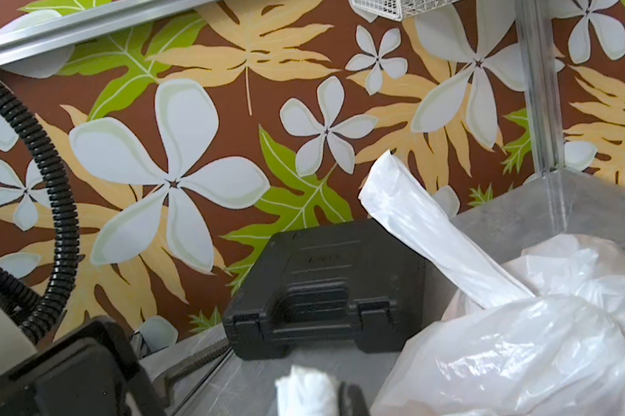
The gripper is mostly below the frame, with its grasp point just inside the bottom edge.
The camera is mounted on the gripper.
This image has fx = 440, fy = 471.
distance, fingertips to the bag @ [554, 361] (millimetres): 191
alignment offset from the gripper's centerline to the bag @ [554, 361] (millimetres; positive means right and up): 118, -108
